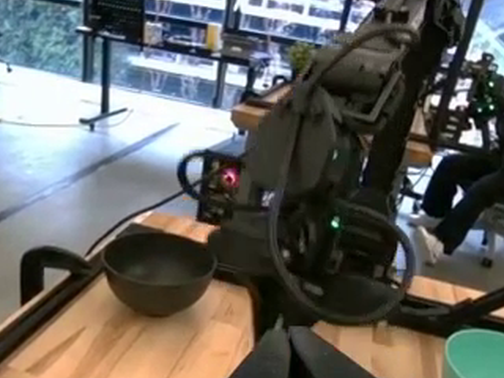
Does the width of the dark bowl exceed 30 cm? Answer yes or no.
no
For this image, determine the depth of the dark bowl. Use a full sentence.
Relative to the camera, the dark bowl sits at a depth of 73.4 cm.
